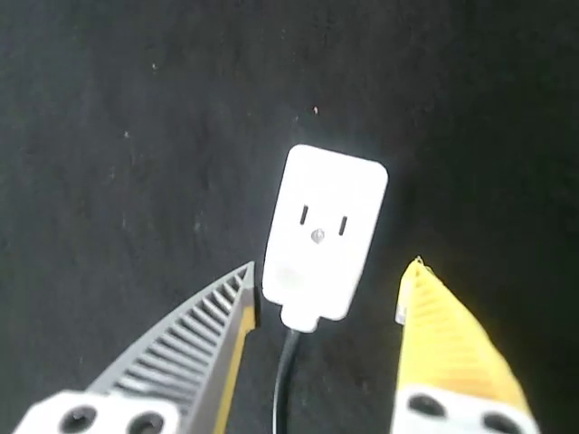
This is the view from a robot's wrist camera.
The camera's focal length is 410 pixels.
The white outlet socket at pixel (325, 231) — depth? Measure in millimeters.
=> roughly 125 mm
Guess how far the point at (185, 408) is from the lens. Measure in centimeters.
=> roughly 7.6 cm
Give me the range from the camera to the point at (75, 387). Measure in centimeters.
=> roughly 16.5 cm
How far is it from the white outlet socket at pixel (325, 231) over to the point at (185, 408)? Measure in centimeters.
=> roughly 6.5 cm
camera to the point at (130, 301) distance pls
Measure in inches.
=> roughly 6.3 in
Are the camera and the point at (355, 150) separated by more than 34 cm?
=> no
